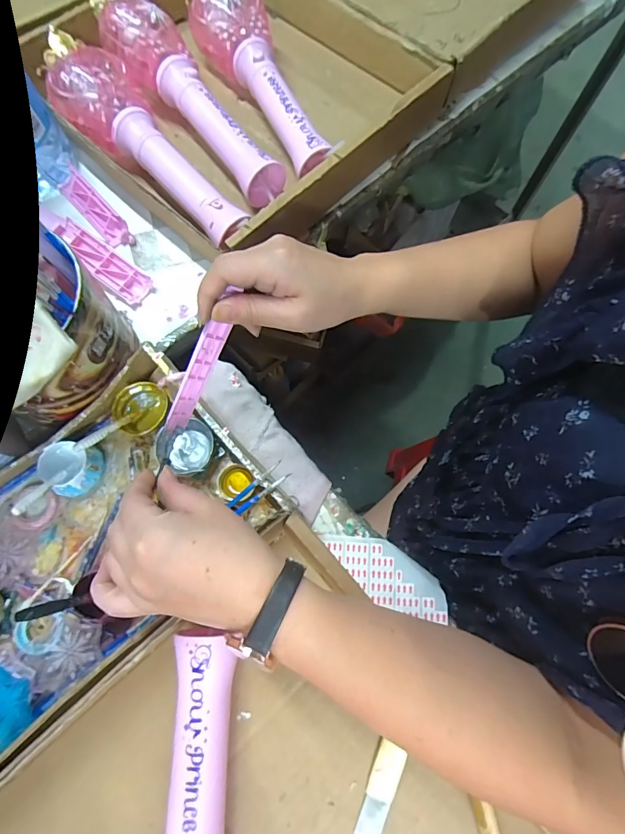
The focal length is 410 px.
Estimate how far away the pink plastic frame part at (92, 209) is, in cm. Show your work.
Edge pixels: (68, 178), (131, 246)
Physical span ≈ 10.0 cm
Span in the image = sqrt((131 - 68)^2 + (246 - 178)^2) = 93 px
Depth = focal length * physical span / span in the image = 410 * 10.0 / 93 = 44.1 cm
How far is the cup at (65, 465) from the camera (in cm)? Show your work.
Edge pixels: (36, 469), (105, 469)
Physical span ≈ 5.9 cm
Span in the image = 105 - 36 = 69 px
Depth = focal length * physical span / span in the image = 410 * 5.9 / 69 = 35.1 cm
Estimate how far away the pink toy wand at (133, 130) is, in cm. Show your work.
Edge pixels: (46, 49), (248, 220)
Physical span ≈ 28.3 cm
Span in the image = sqrt((248 - 46)^2 + (220 - 49)^2) = 265 px
Depth = focal length * physical span / span in the image = 410 * 28.3 / 265 = 43.8 cm
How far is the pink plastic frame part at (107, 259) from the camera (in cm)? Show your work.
Edge pixels: (53, 228), (146, 298)
Physical span ≈ 12.0 cm
Span in the image = sqrt((146 - 53)^2 + (298 - 228)^2) = 116 px
Depth = focal length * physical span / span in the image = 410 * 12.0 / 116 = 42.4 cm
